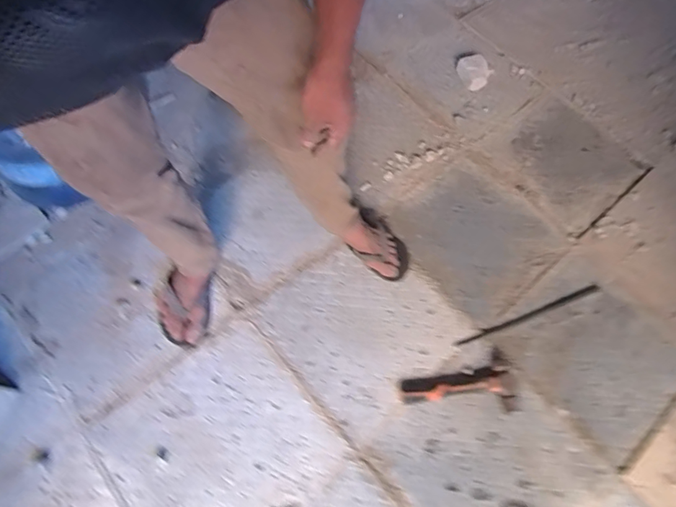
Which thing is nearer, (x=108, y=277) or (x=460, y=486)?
(x=460, y=486)

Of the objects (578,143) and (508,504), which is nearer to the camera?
(508,504)

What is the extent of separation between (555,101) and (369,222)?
0.77 m

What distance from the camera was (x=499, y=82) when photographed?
1401 millimetres

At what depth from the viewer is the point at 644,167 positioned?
4.212 ft

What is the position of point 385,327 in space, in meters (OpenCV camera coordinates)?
(0.110, 0.171, 1.035)

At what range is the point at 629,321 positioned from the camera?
1.07 meters

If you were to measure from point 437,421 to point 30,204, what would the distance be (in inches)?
41.59

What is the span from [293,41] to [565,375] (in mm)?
900

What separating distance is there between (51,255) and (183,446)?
21.33 inches

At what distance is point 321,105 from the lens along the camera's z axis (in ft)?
1.88

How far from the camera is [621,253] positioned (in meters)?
1.16

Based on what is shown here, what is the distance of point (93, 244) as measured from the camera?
3.489 ft

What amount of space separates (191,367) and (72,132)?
22.52 inches

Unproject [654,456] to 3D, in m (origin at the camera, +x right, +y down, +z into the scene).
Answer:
(0.665, 0.426, 0.940)

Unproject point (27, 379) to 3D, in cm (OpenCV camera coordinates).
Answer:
(-63.0, 25.6, 90.9)

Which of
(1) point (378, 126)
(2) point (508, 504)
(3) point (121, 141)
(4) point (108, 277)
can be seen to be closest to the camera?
(3) point (121, 141)

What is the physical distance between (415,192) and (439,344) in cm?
41.3

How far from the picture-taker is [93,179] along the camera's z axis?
591 millimetres

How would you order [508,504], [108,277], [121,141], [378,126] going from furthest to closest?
[378,126]
[108,277]
[508,504]
[121,141]

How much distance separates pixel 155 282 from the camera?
103.1cm

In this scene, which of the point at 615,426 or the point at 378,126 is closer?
the point at 615,426

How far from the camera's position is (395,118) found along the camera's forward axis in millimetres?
1312
